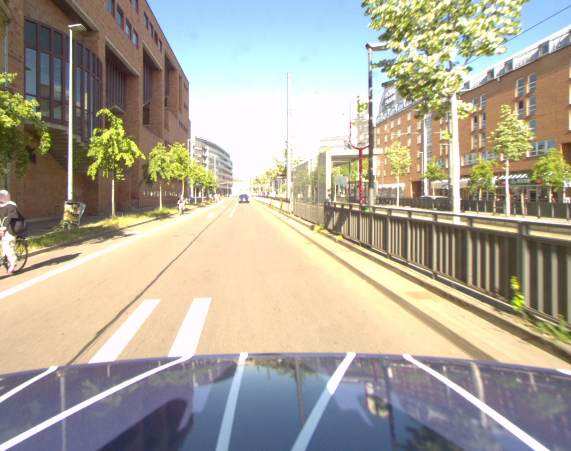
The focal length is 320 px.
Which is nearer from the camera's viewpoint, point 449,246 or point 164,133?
point 449,246

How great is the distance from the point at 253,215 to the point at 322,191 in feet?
37.8

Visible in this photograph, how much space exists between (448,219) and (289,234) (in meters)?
10.9

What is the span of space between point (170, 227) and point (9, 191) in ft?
23.7

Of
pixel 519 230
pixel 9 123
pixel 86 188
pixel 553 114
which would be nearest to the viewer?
pixel 9 123

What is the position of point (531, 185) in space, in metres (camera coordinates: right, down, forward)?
(28.71, -4.99, 41.70)

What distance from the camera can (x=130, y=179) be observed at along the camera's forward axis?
25968 mm

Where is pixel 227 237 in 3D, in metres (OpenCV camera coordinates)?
(-2.30, 0.45, 12.14)

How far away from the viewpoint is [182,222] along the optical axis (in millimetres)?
18956

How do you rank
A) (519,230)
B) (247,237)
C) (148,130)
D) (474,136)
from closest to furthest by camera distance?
1. (247,237)
2. (519,230)
3. (148,130)
4. (474,136)

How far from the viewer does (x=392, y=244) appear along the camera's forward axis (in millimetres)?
6138

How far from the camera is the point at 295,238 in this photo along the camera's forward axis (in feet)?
38.1

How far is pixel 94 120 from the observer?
54.4ft

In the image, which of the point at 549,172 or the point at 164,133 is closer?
the point at 549,172

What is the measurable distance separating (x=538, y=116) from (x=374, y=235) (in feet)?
149

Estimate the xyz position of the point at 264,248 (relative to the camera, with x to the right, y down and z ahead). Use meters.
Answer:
(-0.73, 0.67, 9.74)

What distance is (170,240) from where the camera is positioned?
37.7 ft

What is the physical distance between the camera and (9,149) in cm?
761

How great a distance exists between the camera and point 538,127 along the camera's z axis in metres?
40.6

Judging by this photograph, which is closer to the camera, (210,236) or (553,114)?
(210,236)

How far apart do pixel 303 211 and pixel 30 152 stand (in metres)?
10.9

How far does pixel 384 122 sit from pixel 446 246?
274 ft

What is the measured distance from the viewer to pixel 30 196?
14810 mm
